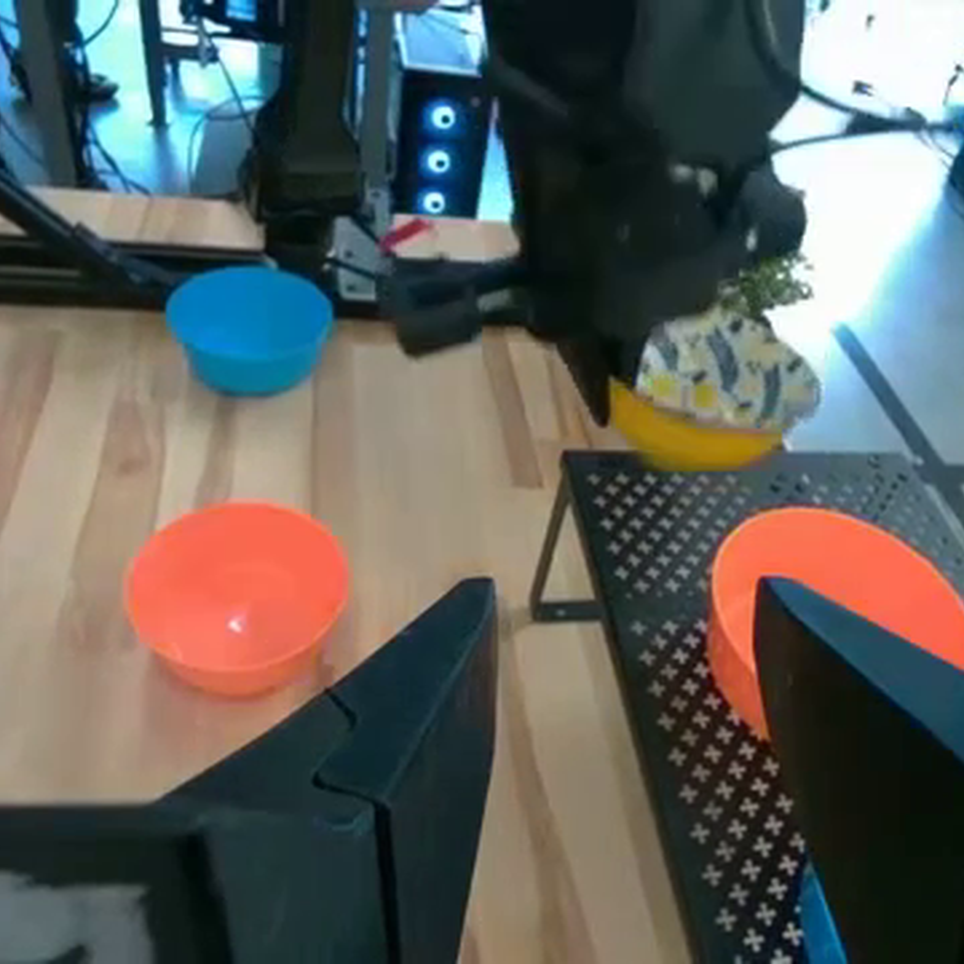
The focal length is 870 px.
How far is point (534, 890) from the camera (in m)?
0.441
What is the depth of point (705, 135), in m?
0.270
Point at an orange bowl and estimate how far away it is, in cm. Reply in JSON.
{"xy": [236, 577], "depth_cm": 52.6}
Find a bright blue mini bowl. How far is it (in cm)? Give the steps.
Pixel: (250, 311)
Edge pixels: (172, 330), (330, 330)
Size in pixels = 330 - 172 = 158 px
Real size ≈ 11.5 cm
Distance from the camera = focal length * real size / size in pixels = 870 * 11.5 / 158 = 63.3 cm
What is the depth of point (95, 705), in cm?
46.5
